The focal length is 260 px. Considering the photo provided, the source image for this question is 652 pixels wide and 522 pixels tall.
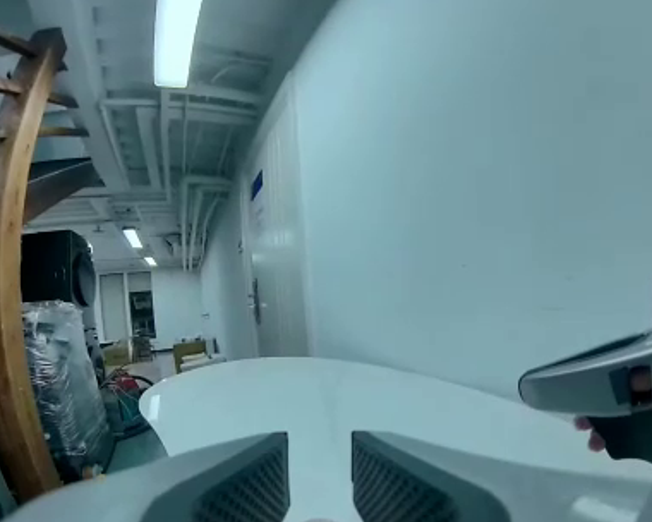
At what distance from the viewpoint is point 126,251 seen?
125.04 inches

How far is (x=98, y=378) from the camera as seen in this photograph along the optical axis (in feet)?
5.185

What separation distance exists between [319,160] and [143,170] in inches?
96.25

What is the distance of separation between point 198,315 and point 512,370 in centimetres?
415.2

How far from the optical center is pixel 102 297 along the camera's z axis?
3.113 meters

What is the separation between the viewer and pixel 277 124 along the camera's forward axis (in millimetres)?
1366

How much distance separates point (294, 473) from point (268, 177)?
1501 mm

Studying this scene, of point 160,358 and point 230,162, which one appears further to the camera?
point 160,358

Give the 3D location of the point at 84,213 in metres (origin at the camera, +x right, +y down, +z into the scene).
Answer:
(-2.984, -0.717, 2.536)

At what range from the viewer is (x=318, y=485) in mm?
228

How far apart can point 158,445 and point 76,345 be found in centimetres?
90.3

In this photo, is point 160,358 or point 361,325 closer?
point 361,325

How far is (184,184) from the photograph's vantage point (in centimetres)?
226.4

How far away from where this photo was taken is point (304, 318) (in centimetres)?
106.5

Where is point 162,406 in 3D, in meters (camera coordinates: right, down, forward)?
(-0.364, 0.310, 0.450)

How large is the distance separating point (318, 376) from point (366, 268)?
33.7 cm

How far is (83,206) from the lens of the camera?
2408mm

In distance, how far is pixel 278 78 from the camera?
1.353 m

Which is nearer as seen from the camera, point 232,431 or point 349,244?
point 232,431

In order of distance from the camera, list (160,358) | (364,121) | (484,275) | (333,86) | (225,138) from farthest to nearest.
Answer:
(160,358), (225,138), (333,86), (364,121), (484,275)

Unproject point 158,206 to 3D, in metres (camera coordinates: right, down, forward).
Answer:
(-1.986, -0.709, 2.790)

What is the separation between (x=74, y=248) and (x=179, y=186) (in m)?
1.176

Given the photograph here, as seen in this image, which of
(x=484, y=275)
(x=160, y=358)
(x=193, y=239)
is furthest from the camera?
(x=160, y=358)
